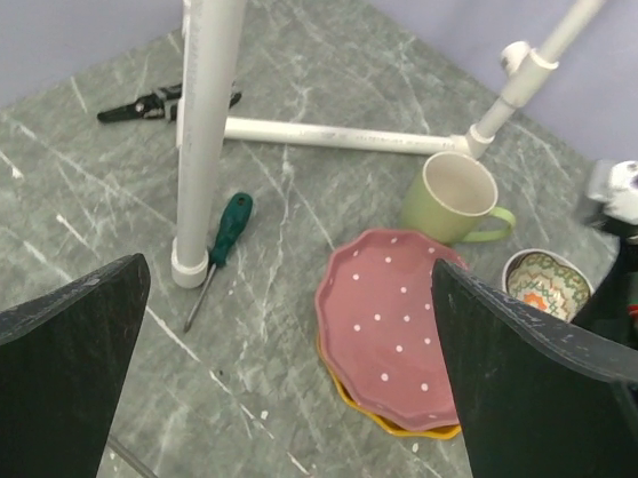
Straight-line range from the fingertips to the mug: 38 cm.
